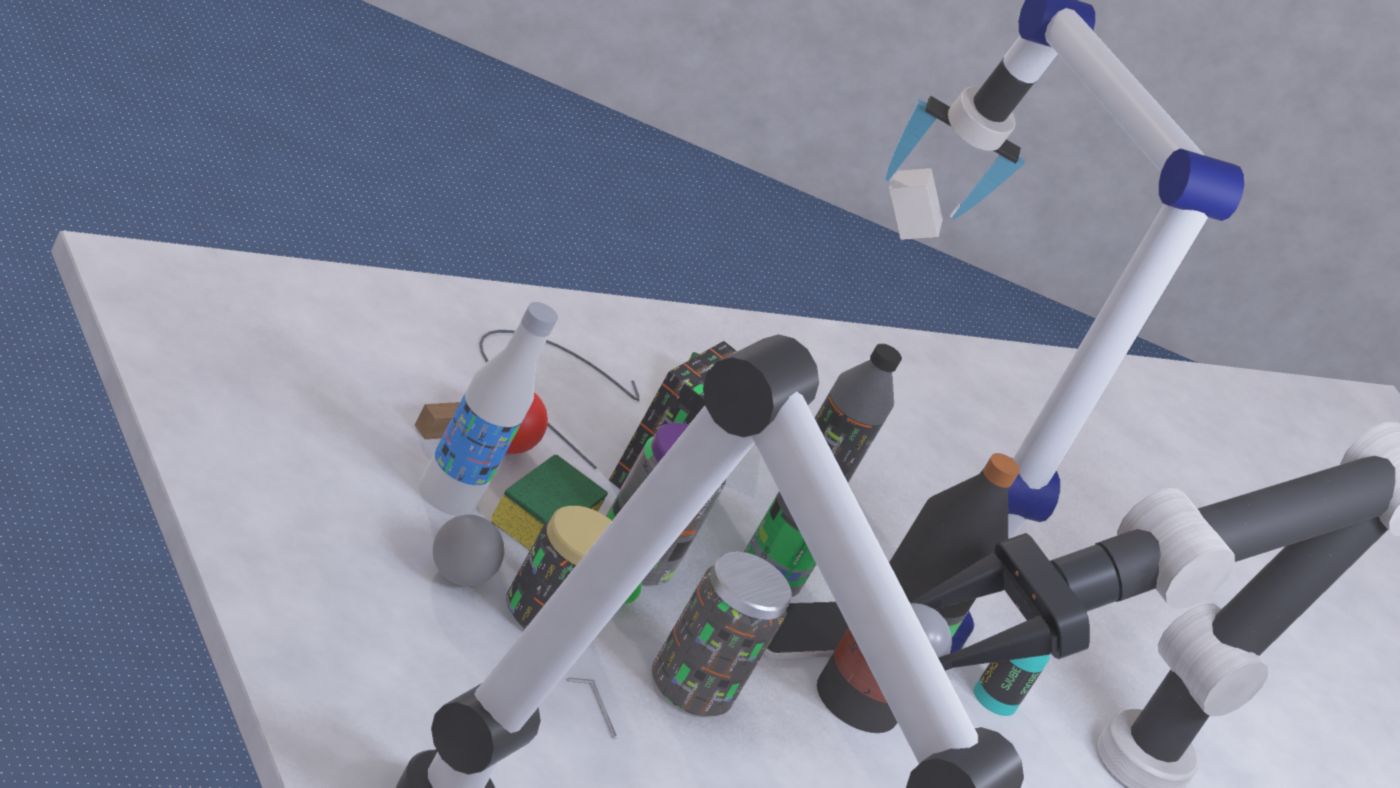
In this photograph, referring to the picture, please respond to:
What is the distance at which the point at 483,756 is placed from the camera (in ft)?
10.470

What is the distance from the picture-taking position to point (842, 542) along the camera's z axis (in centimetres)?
292.2

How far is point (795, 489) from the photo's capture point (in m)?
2.939

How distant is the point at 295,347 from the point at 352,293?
0.137 meters

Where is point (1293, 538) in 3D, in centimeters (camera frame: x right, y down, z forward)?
(55.2, 13.4, 353.7)

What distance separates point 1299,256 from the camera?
20.830ft

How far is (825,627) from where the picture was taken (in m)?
3.730

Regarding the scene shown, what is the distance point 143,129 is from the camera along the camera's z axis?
562.1 cm

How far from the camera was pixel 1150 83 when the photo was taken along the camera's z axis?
6188 millimetres

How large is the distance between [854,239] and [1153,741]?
8.604 feet

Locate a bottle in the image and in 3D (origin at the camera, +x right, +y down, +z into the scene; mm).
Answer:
[487, 418], at (-199, 23, 3556)

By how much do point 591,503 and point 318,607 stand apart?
34.8 cm

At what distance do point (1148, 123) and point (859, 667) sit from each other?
0.585 metres

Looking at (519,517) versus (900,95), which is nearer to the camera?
(519,517)

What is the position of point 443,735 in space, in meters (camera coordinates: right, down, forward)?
(-0.216, 0.288, 3.209)

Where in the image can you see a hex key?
(599, 701)

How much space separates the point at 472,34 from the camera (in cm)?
621.8

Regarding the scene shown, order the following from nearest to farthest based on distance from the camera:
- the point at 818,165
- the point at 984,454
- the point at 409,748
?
the point at 409,748 < the point at 984,454 < the point at 818,165

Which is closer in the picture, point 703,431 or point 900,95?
point 703,431
